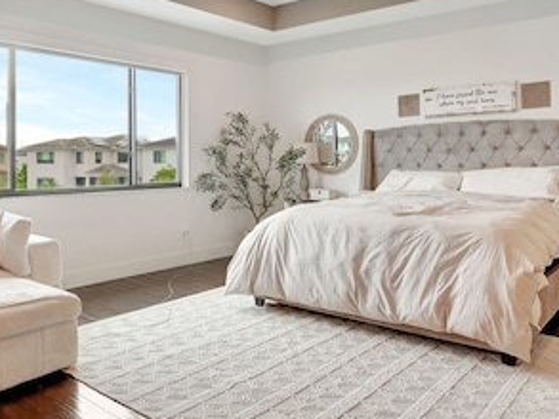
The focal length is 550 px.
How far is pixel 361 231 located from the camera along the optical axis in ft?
12.2

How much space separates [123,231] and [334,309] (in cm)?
252

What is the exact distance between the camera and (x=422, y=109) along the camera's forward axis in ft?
19.0

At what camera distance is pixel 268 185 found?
6.85 metres

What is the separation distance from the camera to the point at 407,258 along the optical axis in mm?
3510

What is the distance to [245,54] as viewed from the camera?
21.8 feet

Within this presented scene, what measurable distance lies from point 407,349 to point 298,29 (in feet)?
12.9

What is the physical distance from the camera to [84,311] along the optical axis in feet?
13.6

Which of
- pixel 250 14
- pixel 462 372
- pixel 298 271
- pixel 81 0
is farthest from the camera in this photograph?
pixel 250 14

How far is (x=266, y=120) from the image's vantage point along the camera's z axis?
7008 millimetres

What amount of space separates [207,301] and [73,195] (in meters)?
1.63

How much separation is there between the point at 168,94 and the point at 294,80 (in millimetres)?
1679

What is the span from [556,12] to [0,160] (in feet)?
16.6

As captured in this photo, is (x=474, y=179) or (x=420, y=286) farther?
(x=474, y=179)

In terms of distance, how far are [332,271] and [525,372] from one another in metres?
1.24

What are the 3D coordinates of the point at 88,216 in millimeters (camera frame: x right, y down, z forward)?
(-1800, 54, 5027)

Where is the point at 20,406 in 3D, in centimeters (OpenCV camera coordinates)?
(-126, 95, 264)

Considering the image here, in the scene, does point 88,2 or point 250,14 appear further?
point 250,14

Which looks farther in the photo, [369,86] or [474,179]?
[369,86]

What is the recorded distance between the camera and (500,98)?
5.33 m

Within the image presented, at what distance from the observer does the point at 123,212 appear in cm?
535

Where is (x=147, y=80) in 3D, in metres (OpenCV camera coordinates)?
(-1.42, -1.39, 5.66)

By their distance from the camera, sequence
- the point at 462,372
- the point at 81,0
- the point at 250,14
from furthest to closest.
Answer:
the point at 250,14 > the point at 81,0 > the point at 462,372
